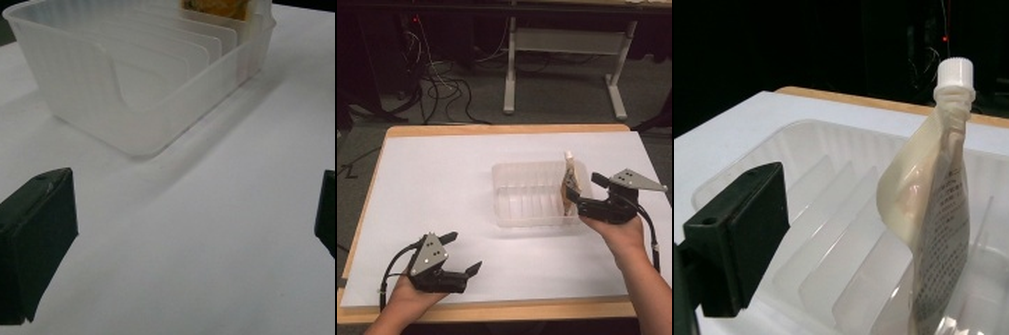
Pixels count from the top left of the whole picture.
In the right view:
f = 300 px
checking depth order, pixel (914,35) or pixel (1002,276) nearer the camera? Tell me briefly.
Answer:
Pixel (1002,276), I think.
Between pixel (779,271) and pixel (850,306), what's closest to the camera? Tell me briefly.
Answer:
Going with pixel (850,306).
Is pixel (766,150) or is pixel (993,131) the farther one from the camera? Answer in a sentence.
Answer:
That would be pixel (993,131).
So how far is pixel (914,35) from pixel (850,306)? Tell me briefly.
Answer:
~189.8 cm
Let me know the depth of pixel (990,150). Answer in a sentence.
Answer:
Pixel (990,150) sits about 35.0 cm away.
